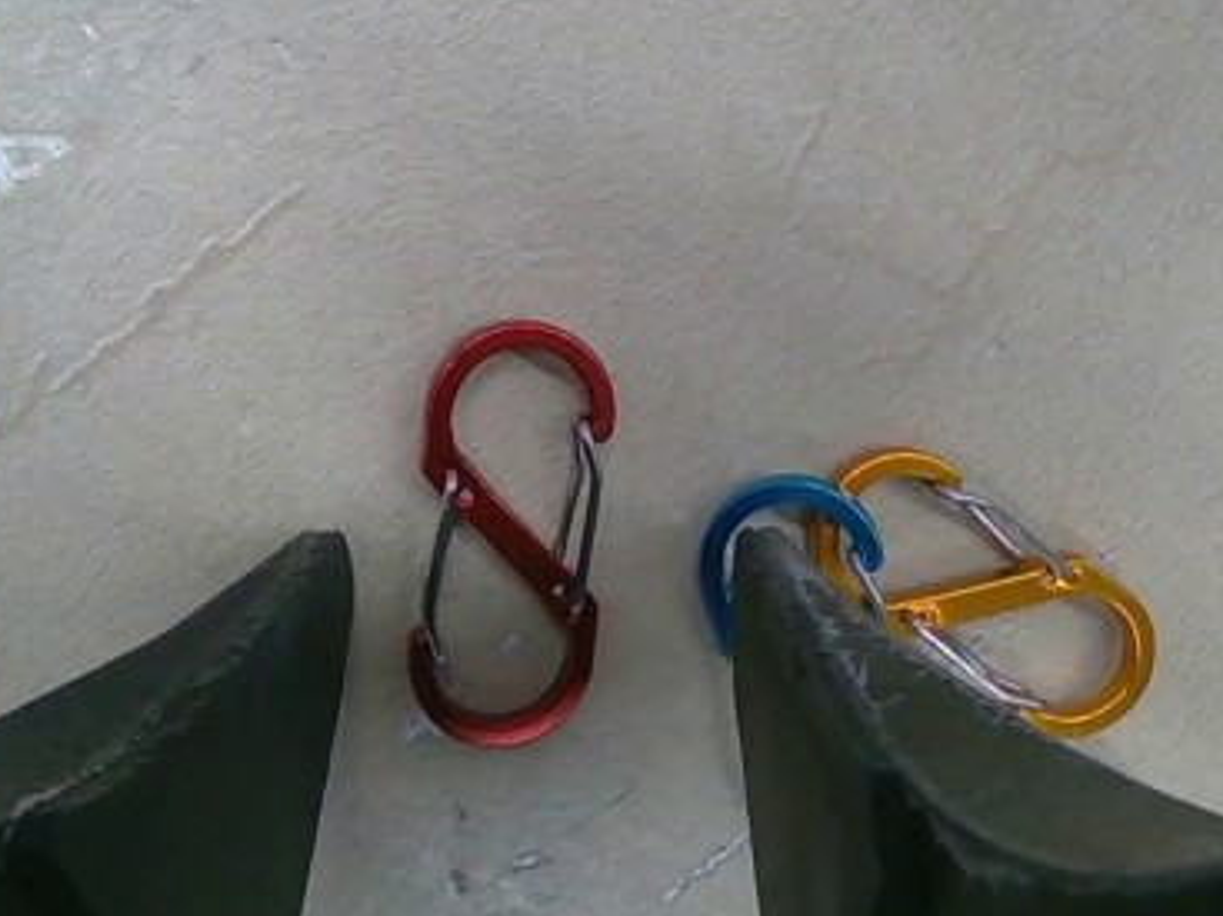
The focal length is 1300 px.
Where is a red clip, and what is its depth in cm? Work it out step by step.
Pixel: (471, 501)
Edge pixels: (493, 747), (529, 323)
Span in the image = √((529 - 493)² + (747 - 323)²) = 426 px
True span ≈ 5.1 cm
Depth = focal length · true span / span in the image = 1300 · 5.1 / 426 = 15.6 cm
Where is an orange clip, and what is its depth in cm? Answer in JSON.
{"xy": [1041, 584], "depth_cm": 16.8}
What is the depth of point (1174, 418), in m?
0.173
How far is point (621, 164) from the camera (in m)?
0.155
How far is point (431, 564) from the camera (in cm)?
15.4
